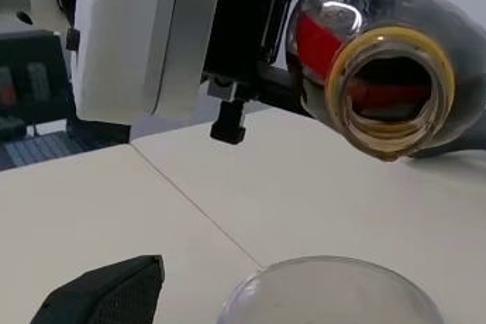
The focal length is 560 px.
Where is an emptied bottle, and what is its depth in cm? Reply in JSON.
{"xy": [365, 65], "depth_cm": 11.9}
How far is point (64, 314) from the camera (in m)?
0.071
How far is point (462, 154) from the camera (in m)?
0.653
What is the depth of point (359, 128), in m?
0.121
